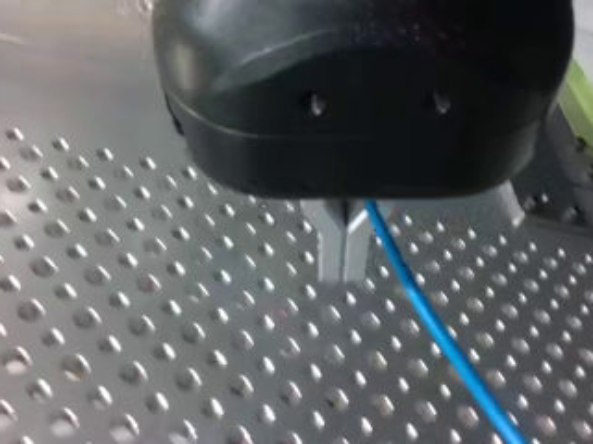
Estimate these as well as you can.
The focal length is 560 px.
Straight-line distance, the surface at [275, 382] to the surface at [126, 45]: 22.0 centimetres.
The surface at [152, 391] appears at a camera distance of 20.6 centimetres.
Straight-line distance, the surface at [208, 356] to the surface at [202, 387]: 1.4 centimetres.
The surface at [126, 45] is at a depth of 33.4 centimetres.
